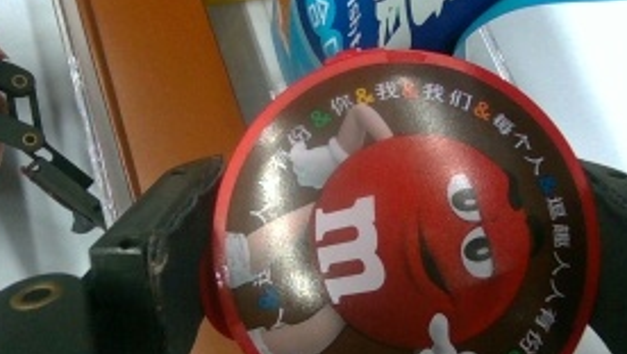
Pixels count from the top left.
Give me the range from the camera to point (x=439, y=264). 8.2 cm.
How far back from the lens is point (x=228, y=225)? 8.3 cm.
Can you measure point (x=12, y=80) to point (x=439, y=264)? 17.9 cm.
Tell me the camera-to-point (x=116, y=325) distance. 7.0 cm.
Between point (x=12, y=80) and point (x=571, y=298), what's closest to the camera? Point (x=571, y=298).
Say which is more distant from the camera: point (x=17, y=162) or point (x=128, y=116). Point (x=17, y=162).
